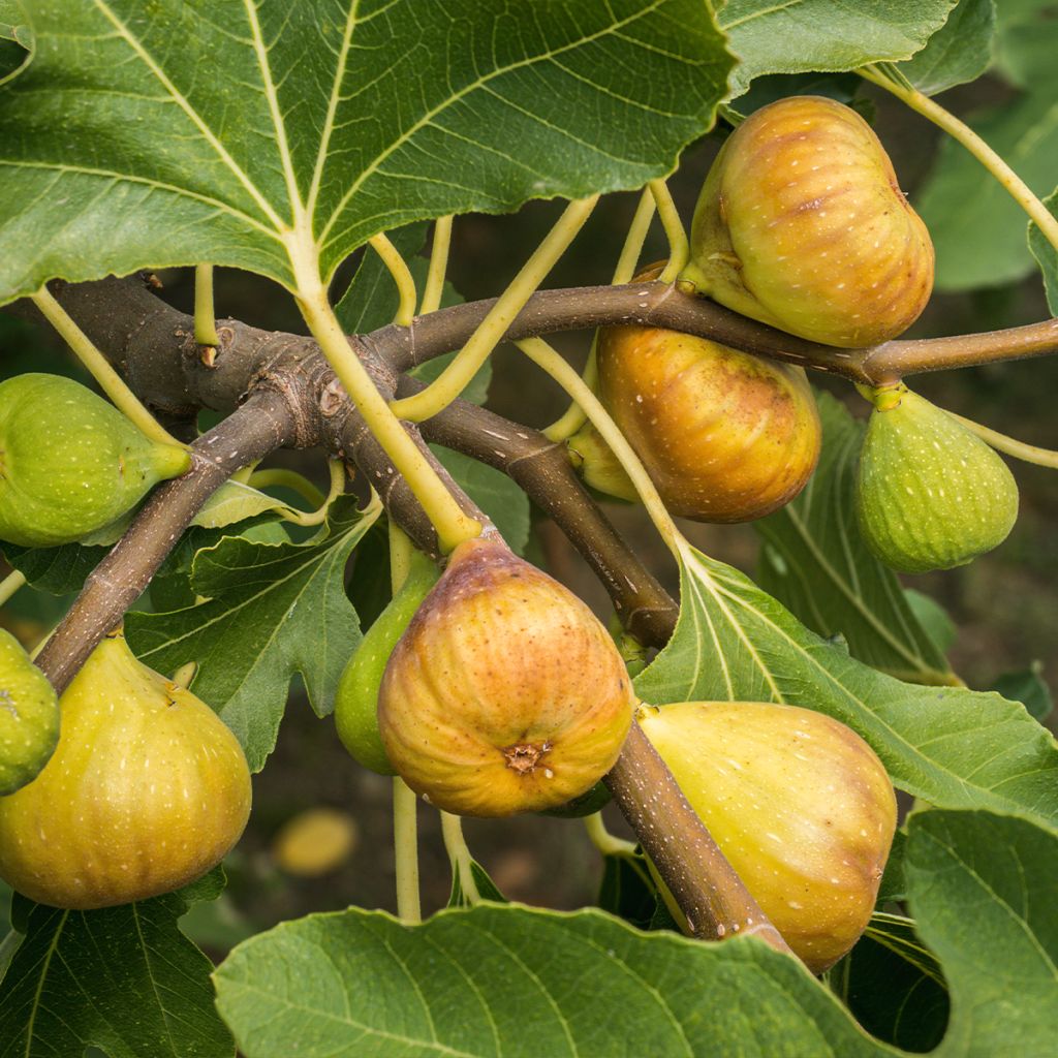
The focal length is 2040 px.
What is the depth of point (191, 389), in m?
0.515
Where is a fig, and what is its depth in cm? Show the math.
Location: (503, 689)
Opposite edges: (489, 536), (512, 813)
Size in the image = √((512 − 489)² + (813 − 536)²) = 278 px
Physical size ≈ 5.0 cm
Distance from the camera = focal length × physical size ÷ size in the image = 2040 × 5.0 ÷ 278 = 36.7 cm
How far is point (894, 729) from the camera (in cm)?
46.1
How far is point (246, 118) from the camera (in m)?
0.404
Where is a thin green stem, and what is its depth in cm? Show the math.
Location: (386, 425)
Opposite edges: (302, 291), (463, 540)
Size in the image = √((463 − 302)² + (540 − 291)²) = 297 px
Physical size ≈ 5.7 cm
Distance from the camera = focal length × physical size ÷ size in the image = 2040 × 5.7 ÷ 297 = 39.2 cm
